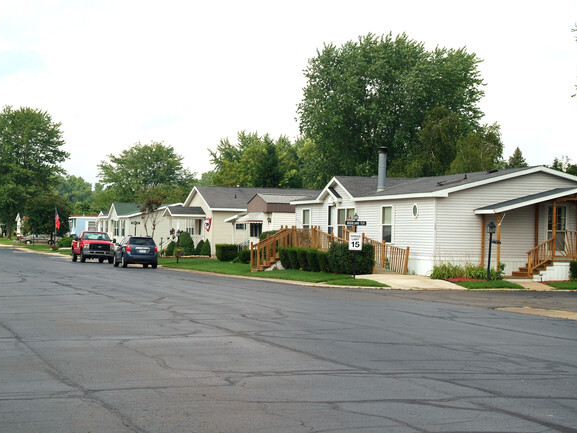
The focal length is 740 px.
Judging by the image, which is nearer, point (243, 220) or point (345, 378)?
point (345, 378)

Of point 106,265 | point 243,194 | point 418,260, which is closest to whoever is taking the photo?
point 418,260

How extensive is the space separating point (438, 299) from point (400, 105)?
4641 cm

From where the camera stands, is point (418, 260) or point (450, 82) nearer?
point (418, 260)

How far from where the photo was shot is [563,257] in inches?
1243

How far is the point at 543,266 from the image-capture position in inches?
1231

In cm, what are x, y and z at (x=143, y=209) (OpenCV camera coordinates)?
(-1254, -61, 6459)

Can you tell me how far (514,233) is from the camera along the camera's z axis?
32.2 m

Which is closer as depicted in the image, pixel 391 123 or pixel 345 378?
pixel 345 378

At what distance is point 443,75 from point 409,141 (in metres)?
6.87

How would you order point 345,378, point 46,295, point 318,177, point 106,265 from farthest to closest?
1. point 318,177
2. point 106,265
3. point 46,295
4. point 345,378

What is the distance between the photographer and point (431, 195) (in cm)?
3092

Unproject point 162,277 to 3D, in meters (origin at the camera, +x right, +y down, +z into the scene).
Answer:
(-5.41, 2.62, 32.03)

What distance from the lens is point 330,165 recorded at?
71069mm

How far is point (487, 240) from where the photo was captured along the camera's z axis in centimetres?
3211

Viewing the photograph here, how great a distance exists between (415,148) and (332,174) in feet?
28.1

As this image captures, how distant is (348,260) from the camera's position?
31432 mm

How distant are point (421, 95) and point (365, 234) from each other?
31.4 m

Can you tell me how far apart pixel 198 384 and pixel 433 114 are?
59537 mm

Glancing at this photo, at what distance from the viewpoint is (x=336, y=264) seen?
1261 inches

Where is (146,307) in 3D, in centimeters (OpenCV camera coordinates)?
(-346, 222, 1821)

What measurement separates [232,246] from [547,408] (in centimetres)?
3934

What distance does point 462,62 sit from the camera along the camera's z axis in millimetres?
71115
